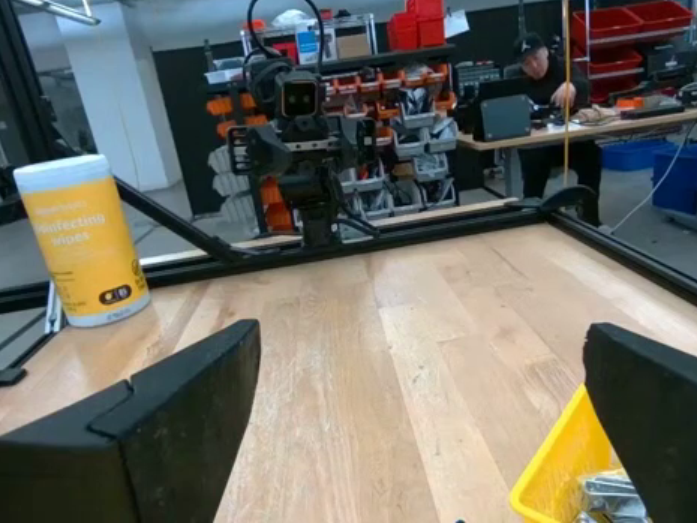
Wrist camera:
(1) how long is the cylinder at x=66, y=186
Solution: It's about 20.9 centimeters long.
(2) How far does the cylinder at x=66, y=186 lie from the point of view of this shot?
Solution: About 58.0 centimeters.
